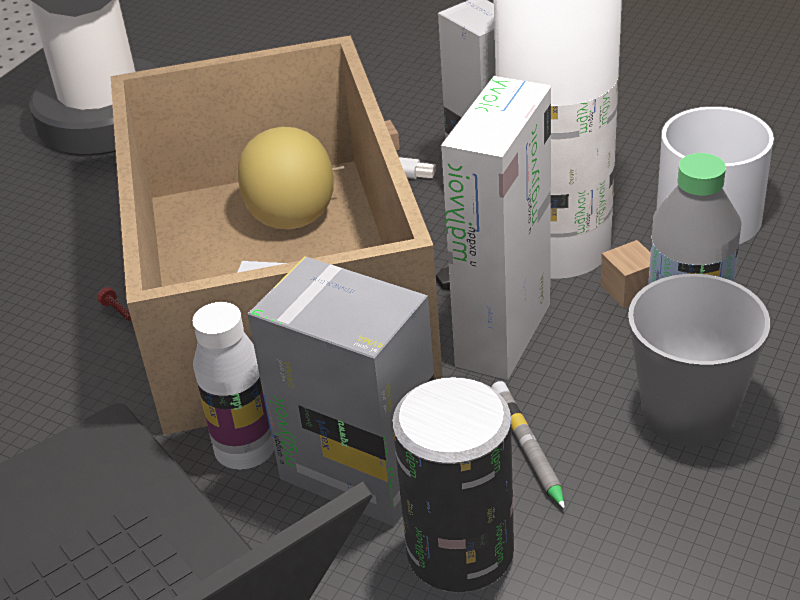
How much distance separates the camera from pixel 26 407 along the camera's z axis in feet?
2.968

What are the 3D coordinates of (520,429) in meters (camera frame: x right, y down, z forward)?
(0.080, 0.086, 0.838)

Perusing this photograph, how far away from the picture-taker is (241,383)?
2.612ft

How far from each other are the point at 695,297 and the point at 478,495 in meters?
0.235

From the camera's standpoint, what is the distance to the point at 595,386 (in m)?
0.879

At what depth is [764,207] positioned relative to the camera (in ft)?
3.355

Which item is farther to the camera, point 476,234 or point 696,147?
point 696,147

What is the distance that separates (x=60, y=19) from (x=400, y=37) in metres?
0.355

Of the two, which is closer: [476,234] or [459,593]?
[459,593]

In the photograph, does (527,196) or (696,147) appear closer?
(527,196)

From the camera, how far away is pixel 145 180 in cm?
104.8

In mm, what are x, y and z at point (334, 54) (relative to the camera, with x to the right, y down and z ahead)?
(-54, -204, 1043)

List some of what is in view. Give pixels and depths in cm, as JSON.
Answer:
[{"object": "marker", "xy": [531, 446], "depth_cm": 82.5}, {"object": "box", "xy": [340, 377], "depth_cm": 72.9}]

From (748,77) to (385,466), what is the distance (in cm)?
62.0

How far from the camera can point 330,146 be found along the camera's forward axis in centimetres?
109.8

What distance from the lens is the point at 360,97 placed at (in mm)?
973

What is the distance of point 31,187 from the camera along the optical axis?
1124 mm

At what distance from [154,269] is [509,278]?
11.14 inches
